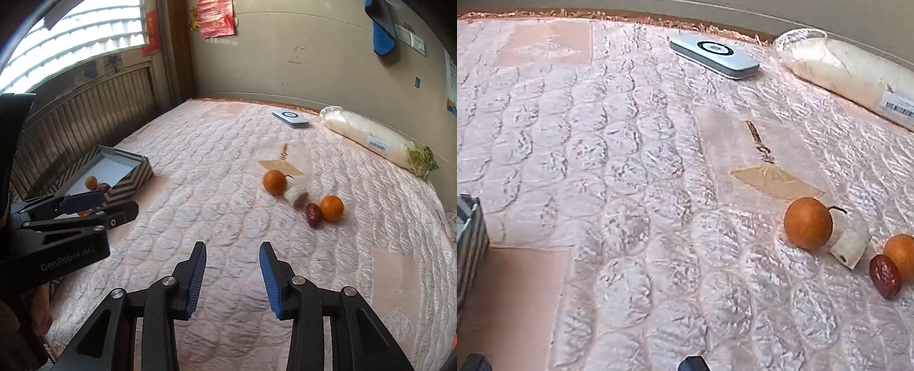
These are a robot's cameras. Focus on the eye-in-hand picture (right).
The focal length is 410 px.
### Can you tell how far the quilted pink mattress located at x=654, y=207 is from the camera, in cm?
25.3 centimeters.

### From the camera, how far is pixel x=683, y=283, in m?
0.213 meters.

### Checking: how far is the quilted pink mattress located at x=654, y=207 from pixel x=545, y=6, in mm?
597 millimeters.

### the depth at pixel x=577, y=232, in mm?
222 millimeters.

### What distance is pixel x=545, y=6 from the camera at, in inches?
26.7 inches.

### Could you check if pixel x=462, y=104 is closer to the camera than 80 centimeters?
Yes.

